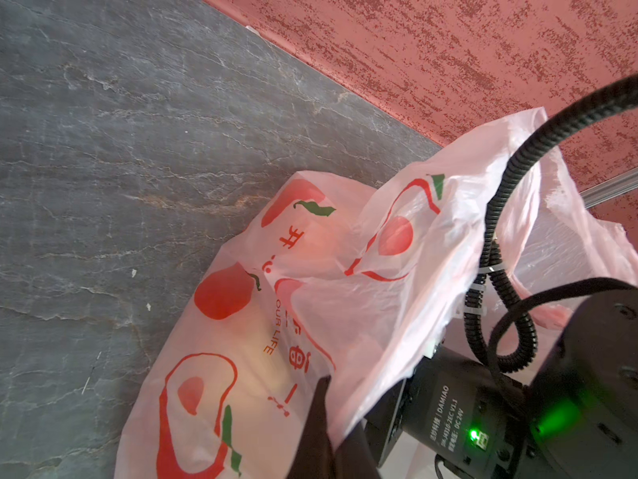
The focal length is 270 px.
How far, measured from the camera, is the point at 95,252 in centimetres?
22.2

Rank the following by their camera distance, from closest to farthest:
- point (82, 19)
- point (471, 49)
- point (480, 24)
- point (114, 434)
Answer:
point (114, 434), point (82, 19), point (480, 24), point (471, 49)

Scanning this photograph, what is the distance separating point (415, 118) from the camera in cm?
54.1

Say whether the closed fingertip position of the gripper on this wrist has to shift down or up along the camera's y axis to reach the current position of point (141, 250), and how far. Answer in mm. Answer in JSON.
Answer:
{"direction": "up", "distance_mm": 42}

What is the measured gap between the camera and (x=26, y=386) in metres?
0.181

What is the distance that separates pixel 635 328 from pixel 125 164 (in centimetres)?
34.8

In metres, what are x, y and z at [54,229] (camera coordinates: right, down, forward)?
(-0.201, -0.007, 0.216)

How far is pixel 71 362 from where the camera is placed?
19.4 cm

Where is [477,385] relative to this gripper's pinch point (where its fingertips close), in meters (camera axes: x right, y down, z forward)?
(0.086, 0.027, 0.054)

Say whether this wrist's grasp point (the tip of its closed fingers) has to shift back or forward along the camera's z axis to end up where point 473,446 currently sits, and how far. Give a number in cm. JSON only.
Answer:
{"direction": "forward", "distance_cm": 4.5}

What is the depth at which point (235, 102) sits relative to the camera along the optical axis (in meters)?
0.344

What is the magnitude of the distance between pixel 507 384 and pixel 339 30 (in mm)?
476

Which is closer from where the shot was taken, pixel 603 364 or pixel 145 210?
pixel 603 364

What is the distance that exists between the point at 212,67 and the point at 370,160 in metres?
0.248

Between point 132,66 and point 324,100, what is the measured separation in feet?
0.814

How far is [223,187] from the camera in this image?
29.4cm

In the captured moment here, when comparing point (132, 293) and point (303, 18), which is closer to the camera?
point (132, 293)

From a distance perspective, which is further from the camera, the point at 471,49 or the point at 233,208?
the point at 471,49

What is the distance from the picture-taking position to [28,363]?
185mm

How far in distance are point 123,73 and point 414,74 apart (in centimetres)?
42.5

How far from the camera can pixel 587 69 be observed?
429 millimetres

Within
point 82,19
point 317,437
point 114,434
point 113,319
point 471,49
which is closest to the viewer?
point 317,437

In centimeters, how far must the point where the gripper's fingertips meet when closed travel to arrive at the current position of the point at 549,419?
9.1

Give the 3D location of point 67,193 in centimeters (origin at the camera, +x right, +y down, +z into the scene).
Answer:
(-20.2, -3.5, 22.8)

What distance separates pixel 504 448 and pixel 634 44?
611 mm

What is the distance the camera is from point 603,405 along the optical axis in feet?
0.265

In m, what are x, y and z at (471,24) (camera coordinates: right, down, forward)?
(0.231, -0.303, 0.392)
